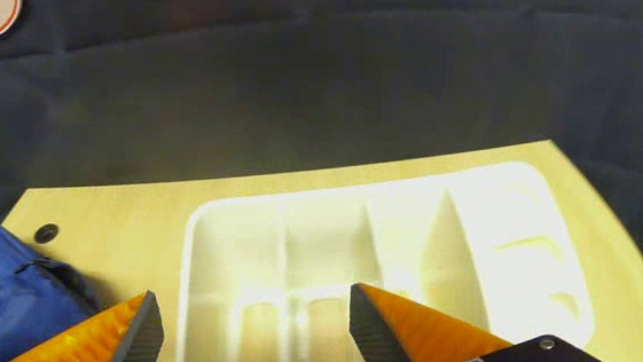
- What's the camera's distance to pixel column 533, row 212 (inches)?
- I'd say 12.6in.
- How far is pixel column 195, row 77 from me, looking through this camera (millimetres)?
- Maybe 453mm.
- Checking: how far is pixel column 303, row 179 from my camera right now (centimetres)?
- Around 64.3cm.
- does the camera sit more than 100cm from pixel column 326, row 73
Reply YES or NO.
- NO
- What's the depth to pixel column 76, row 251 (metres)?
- Around 0.516m.
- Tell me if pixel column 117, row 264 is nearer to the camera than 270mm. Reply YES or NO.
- NO
